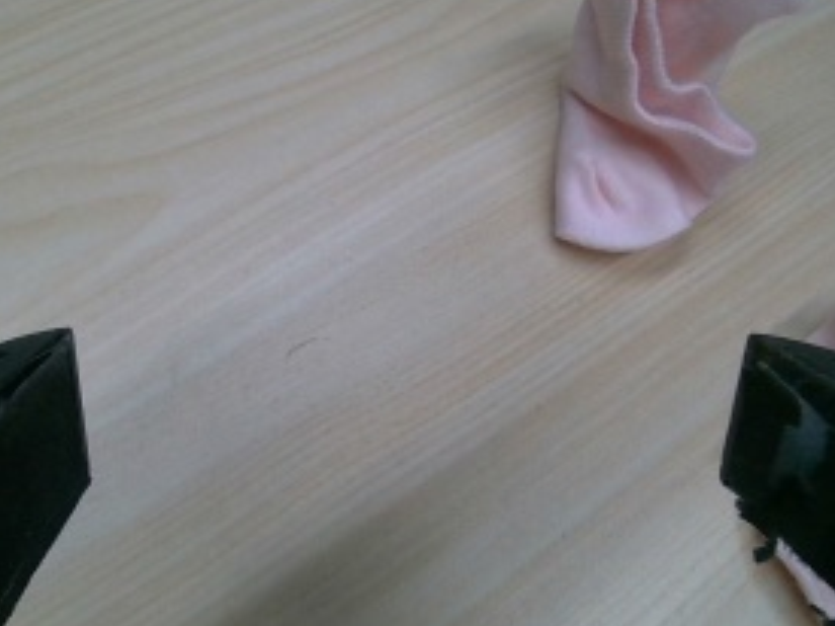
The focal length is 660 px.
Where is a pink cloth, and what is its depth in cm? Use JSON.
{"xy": [654, 144], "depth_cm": 19.3}
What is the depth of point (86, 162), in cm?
18.7
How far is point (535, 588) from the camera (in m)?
0.148
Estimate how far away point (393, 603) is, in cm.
14.3
